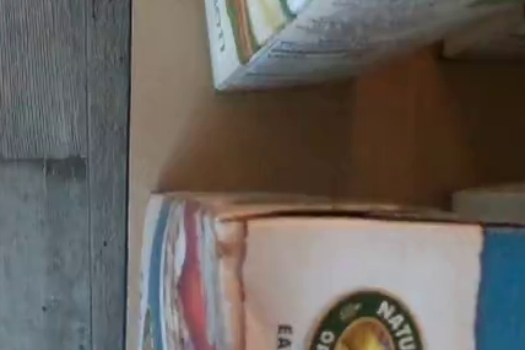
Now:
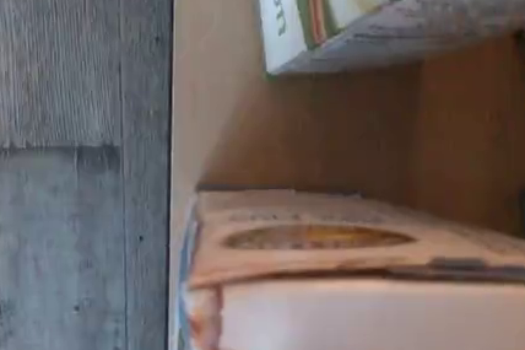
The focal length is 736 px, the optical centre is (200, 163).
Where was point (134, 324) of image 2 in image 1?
[98, 324]
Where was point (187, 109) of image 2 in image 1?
[143, 121]
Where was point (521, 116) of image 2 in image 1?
[442, 127]
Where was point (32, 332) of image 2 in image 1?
[2, 331]
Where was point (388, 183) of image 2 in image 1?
[324, 187]
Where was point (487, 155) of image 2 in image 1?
[412, 162]
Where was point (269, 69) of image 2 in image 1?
[216, 85]
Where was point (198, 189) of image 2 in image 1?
[153, 193]
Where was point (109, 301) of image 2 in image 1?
[75, 302]
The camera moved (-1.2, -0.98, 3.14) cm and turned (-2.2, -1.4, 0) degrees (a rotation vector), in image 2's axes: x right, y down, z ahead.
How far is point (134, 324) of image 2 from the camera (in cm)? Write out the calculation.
Same point in image 1: (98, 324)
Lens distortion: small
With the camera's turn undone = (98, 324) rotated by (2.2, 1.4, 0) degrees = (117, 294)
Disparity in y = 294 - 324 = -30 px
Pixels from centre = 294 - 163 = 131 px
Depth = (focal length * move down - pixels from centre * move ahead) / disparity = (736 * (-0.98) - 131 * 3.14) / (-30) = (-721.28 - 411.34) / (-30) = -1132.62 / (-30) = 37.8 cm
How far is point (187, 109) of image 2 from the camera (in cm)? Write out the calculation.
Same point in image 1: (143, 121)
Lens distortion: small
With the camera's turn undone = (143, 121) rotated by (2.2, 1.4, 0) degrees = (161, 93)
Disparity in x = 161 - 187 = -26 px
Pixels from centre = 161 - 200 = -39 px
Depth = (focal length * move right - pixels from centre * move ahead) / disparity = (736 * (-1.2) - (-39) * 3.14) / (-26) = (-883.2 - (-122.46)) / (-26) = -760.74 / (-26) = 29.3 cm
